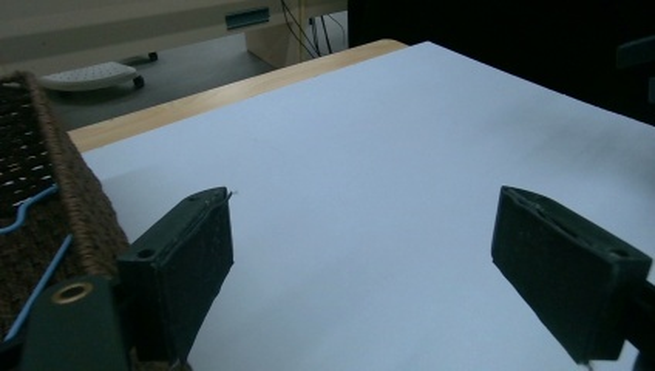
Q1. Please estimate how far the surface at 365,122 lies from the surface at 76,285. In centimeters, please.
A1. about 40 cm

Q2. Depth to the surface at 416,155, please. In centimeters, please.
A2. about 39 cm

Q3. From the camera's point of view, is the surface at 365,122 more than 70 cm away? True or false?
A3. false

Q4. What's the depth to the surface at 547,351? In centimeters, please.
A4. about 23 cm

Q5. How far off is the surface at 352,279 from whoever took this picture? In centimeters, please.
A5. about 27 cm

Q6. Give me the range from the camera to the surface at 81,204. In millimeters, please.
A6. about 170 mm

